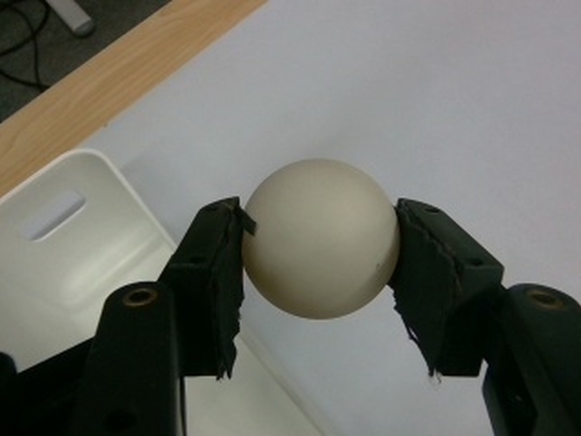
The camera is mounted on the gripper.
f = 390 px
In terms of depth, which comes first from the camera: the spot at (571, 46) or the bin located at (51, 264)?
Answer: Between the bin located at (51, 264) and the spot at (571, 46), the nearer to the camera turns out to be the bin located at (51, 264).
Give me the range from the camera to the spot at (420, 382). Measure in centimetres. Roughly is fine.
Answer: The range from the camera to the spot at (420, 382) is 24cm.
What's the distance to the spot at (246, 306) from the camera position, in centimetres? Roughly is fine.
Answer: The distance between the lens and the spot at (246, 306) is 27cm.
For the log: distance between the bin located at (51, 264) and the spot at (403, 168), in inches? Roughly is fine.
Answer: Measured point to point, the bin located at (51, 264) and the spot at (403, 168) are 10in apart.
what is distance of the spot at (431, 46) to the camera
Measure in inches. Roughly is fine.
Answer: The spot at (431, 46) has a depth from the camera of 13in.
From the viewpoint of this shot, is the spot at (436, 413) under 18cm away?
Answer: No.
